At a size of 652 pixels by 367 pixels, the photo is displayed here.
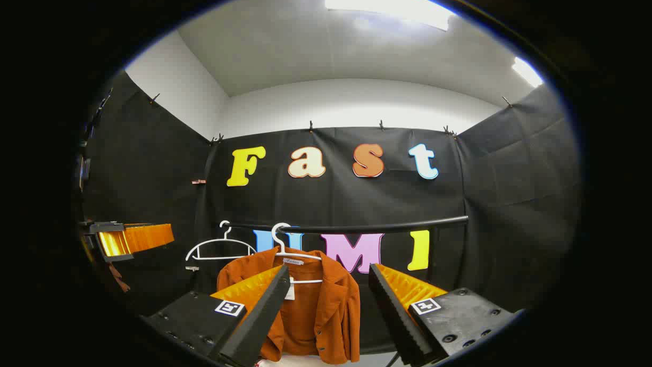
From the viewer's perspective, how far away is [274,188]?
0.971 metres

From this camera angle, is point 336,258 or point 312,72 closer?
point 336,258

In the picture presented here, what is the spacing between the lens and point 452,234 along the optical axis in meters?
0.804

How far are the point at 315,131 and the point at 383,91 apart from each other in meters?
1.314

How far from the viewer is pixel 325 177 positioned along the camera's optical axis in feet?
3.217

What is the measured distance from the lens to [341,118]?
1.550 metres

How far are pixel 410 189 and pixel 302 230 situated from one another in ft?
2.581

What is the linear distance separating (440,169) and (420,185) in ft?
0.759

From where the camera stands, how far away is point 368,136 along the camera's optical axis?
1.087 meters

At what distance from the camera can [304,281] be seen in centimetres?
39.9

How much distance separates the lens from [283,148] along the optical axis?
42.48 inches

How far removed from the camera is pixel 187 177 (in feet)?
2.821

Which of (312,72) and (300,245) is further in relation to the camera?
(312,72)

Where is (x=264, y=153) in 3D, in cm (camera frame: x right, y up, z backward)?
(-41.2, 22.9, -106.4)

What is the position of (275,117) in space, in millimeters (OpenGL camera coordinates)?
(-536, 793, -1623)

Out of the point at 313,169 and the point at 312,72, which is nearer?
the point at 313,169

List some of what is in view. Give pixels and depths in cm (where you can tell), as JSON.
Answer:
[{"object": "rail", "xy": [368, 227], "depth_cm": 29.4}, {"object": "empty white hanger", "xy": [216, 250]}]

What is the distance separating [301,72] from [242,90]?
867 millimetres
